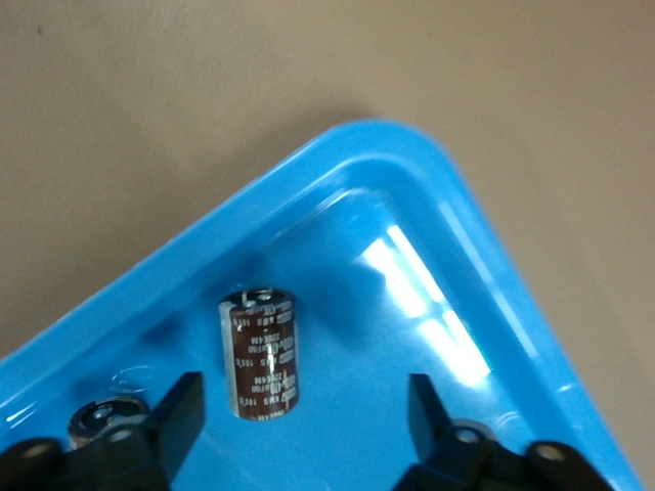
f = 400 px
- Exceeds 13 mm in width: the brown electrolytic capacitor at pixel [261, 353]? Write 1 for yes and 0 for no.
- 1
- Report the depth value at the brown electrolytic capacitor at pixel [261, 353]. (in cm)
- The brown electrolytic capacitor at pixel [261, 353] sits about 15 cm away.
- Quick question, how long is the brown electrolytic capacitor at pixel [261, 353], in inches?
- Best guess, 2 in.
